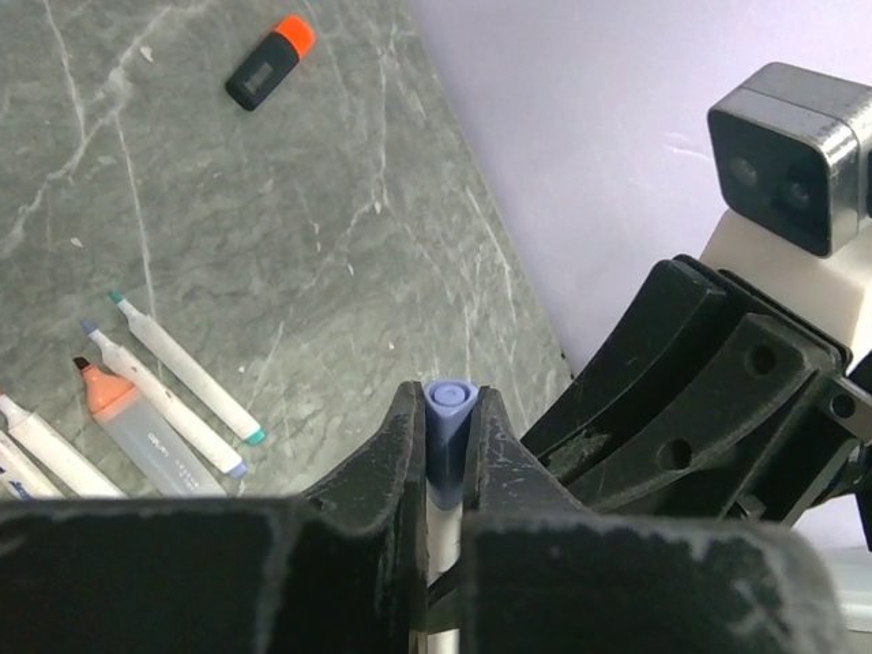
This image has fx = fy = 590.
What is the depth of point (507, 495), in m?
0.08
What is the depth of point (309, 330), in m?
0.40
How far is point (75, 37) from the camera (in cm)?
32.6
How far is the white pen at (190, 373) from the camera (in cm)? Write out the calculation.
Physical span ~ 11.3 cm
Edges: (109, 292), (259, 442)
Span in pixels = sqrt((259 - 109)**2 + (442 - 292)**2) = 212 px
Distance from the camera = focal length * physical span / span in pixels = 590 * 11.3 / 212 = 31.4 cm
